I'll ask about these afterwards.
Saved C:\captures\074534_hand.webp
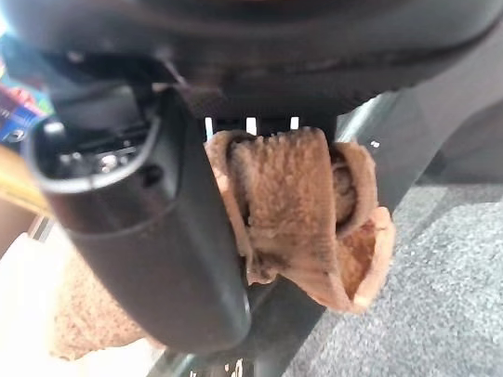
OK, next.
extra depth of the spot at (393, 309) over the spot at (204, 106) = 346 millimetres
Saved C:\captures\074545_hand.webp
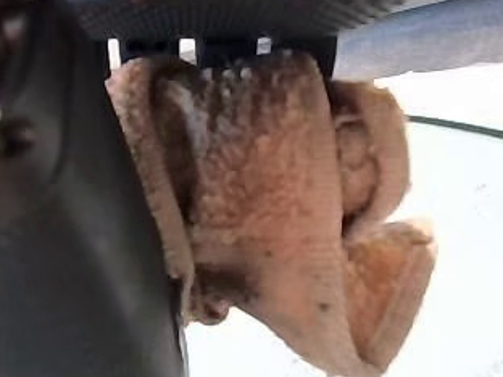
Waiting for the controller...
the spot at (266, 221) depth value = 94 millimetres
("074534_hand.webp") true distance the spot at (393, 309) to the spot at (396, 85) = 451 millimetres
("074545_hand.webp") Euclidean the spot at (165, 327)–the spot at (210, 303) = 14 millimetres
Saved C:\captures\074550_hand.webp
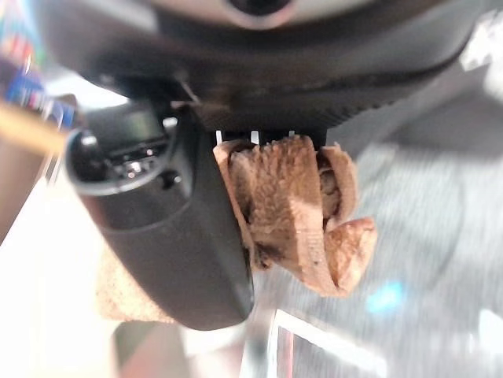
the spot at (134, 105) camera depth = 59 millimetres
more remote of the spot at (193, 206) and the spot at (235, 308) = the spot at (235, 308)
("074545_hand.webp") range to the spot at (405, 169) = 98 millimetres
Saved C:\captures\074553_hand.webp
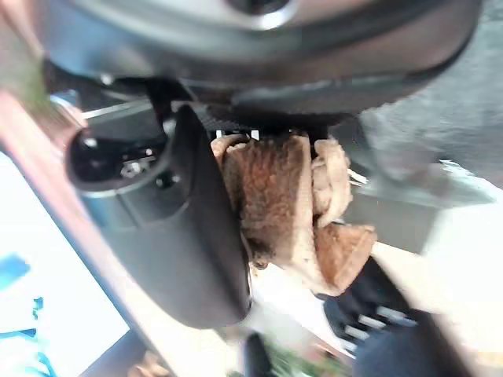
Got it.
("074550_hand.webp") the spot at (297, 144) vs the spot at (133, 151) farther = the spot at (297, 144)
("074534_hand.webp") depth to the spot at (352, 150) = 82 millimetres
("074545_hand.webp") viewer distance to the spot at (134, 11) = 71 millimetres
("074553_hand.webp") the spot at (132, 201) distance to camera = 57 millimetres
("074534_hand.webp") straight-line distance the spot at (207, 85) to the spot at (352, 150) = 45 millimetres
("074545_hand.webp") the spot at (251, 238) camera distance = 95 millimetres
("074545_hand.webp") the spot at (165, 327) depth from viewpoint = 90 millimetres
